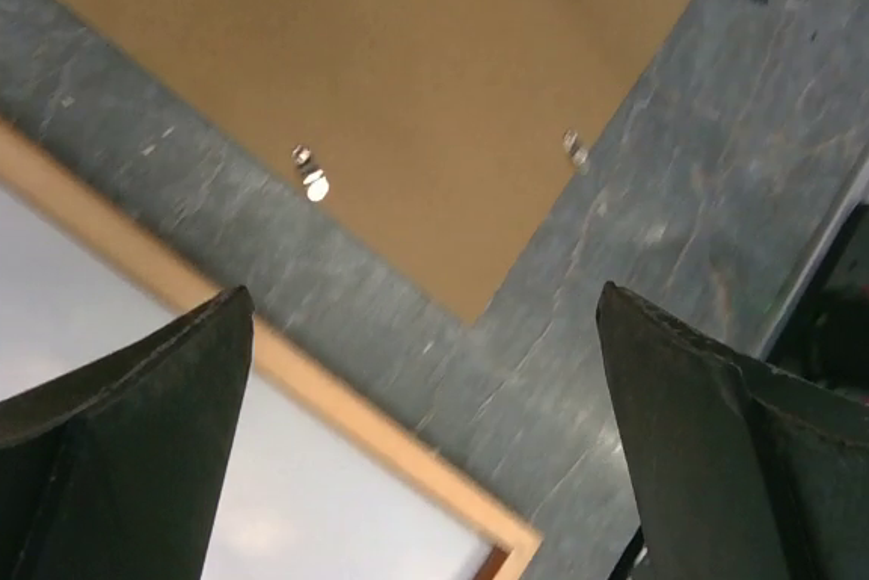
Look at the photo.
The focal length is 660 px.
For the fingers to line up with the brown board @ (403, 12), the hand should shift 11 millimeters left.
Measured along the approach axis, the fingertips are short of the brown board @ (403, 12) by 182 millimeters.
